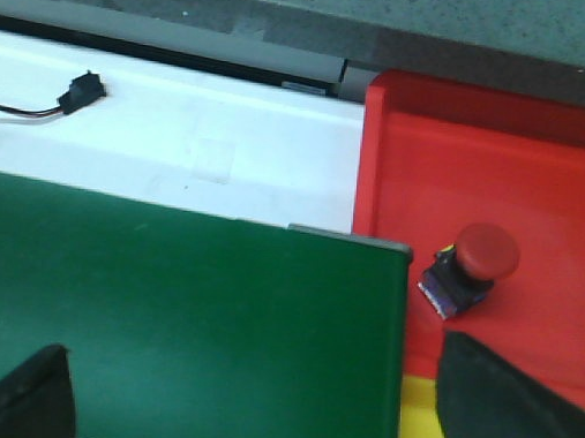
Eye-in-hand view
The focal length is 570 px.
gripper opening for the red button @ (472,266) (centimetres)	3.8
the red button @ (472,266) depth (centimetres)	34.2
